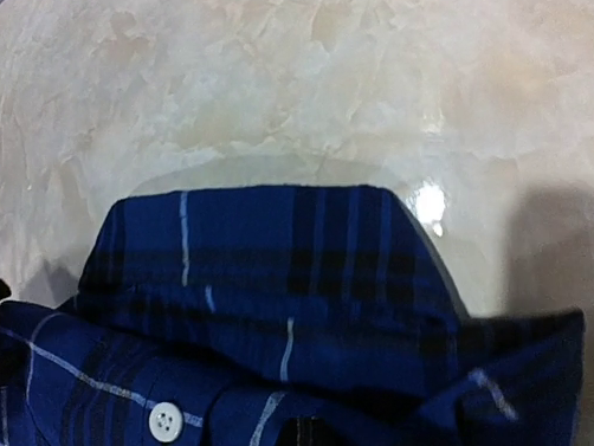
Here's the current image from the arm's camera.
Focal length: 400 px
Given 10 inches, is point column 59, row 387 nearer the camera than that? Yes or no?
yes
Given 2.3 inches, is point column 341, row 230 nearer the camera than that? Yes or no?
no
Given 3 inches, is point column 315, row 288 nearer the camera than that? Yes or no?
no
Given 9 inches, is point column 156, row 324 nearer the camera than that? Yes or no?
yes
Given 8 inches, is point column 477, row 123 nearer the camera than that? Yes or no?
yes
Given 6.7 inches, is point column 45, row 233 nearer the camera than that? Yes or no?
no
